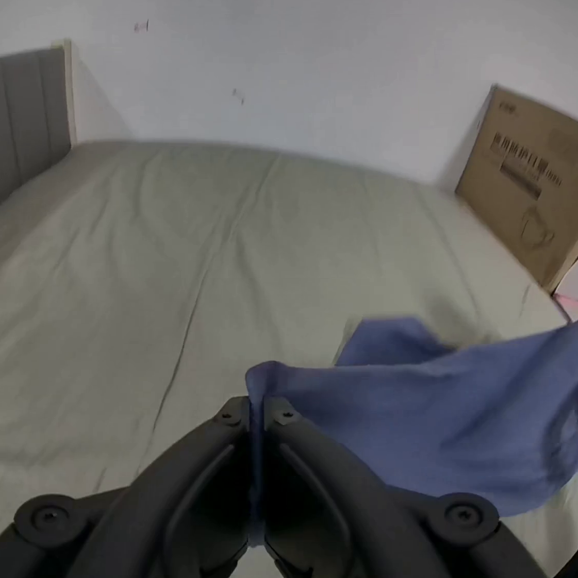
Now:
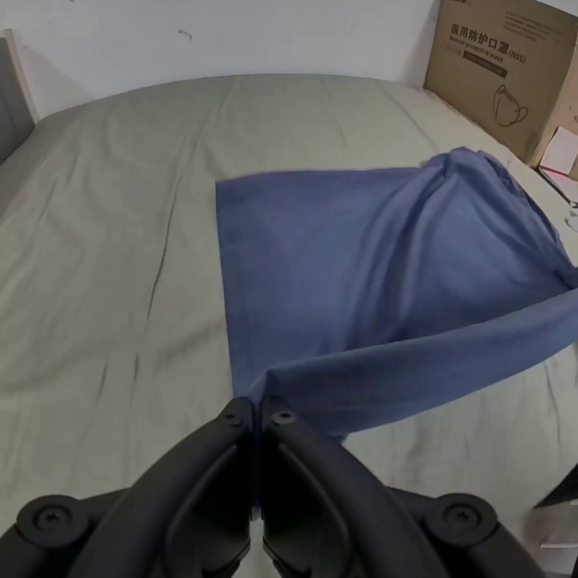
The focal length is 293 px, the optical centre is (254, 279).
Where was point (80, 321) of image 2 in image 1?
[81, 408]
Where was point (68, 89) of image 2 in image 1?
[112, 120]
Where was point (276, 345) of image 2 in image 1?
hidden
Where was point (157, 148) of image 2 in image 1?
[190, 221]
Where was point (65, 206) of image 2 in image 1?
[84, 262]
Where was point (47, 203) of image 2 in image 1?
[65, 251]
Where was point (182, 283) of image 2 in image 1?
[196, 396]
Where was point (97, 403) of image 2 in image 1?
hidden
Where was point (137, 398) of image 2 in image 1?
hidden
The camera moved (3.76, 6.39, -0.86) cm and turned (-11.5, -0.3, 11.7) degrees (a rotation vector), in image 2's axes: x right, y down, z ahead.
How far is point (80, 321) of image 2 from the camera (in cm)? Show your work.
Same point in image 1: (81, 408)
Lens distortion: too large to triangulate
Estimated depth ≈ 26.9 cm
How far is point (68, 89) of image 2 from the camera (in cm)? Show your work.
Same point in image 1: (112, 120)
Lens distortion: too large to triangulate
Estimated depth ≈ 77.0 cm
